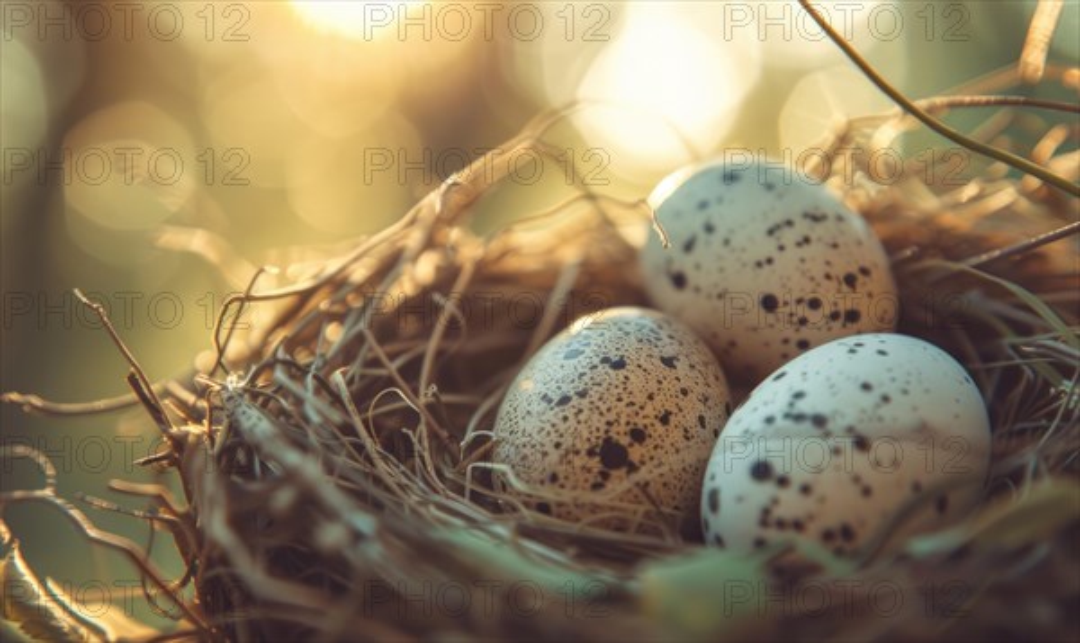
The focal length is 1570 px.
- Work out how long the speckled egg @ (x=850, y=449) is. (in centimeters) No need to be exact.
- 3cm
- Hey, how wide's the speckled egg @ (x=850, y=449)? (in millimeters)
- 21mm
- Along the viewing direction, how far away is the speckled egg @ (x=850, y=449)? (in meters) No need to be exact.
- 0.16m
